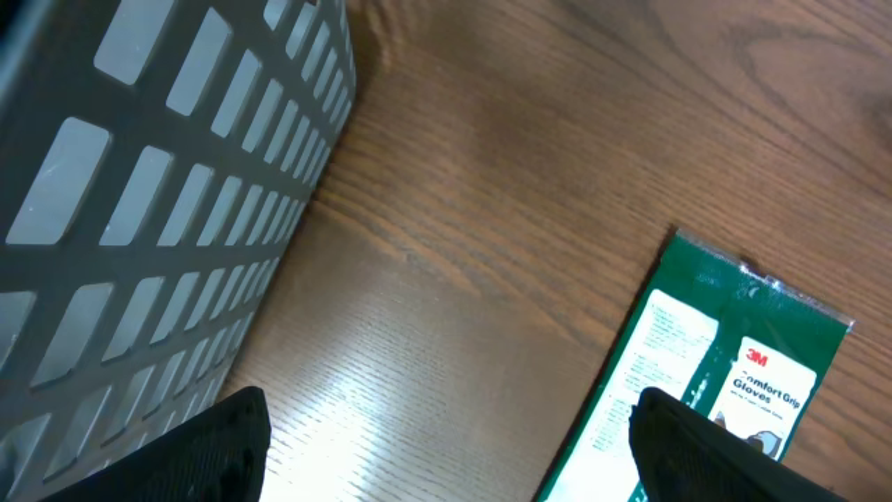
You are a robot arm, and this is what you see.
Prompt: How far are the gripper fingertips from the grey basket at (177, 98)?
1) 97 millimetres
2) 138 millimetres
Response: 1

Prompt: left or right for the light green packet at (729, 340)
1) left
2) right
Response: 2

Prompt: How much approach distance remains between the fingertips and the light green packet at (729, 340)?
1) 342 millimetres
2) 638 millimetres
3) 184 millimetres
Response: 3

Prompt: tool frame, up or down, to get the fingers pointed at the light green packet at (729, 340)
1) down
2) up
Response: 1

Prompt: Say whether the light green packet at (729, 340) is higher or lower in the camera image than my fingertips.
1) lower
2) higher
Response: 2

